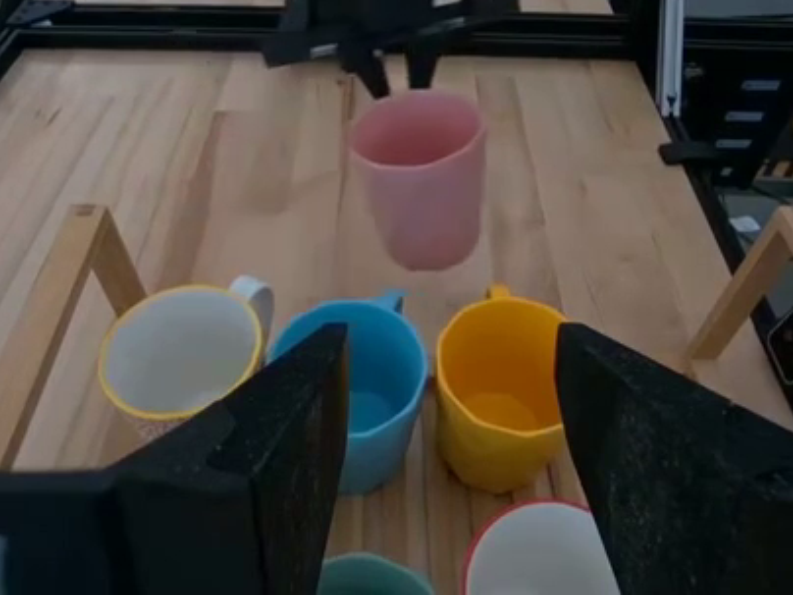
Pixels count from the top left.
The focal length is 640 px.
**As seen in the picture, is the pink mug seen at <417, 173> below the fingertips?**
no

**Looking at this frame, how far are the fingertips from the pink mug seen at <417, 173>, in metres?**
0.292

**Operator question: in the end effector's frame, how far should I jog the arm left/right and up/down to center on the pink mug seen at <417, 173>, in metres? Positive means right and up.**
[-0.003, -0.037]

